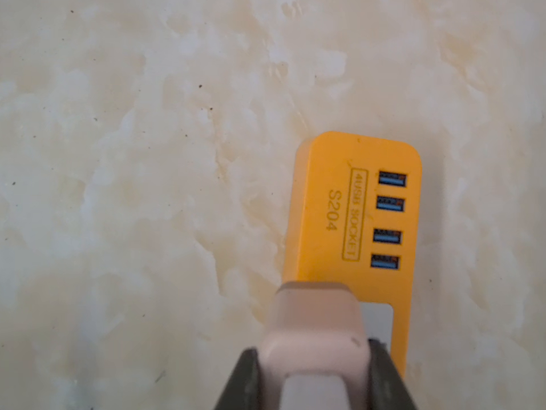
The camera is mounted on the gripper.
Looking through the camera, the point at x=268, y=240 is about 0.18 m away.
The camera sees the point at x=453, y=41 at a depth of 0.19 m.
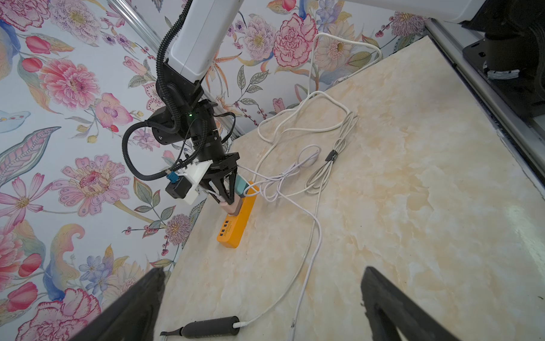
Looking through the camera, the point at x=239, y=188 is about 0.49 m away.
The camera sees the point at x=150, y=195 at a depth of 0.60 m.
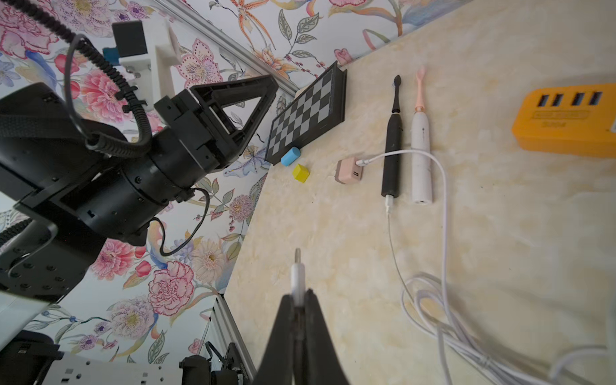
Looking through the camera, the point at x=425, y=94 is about 0.37 m away.
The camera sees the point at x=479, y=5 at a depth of 0.34 m.
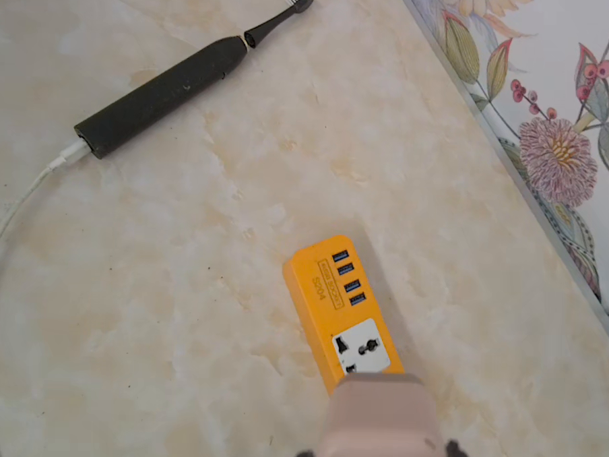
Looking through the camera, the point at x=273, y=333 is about 0.33 m away.
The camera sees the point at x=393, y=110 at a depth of 0.41 m.
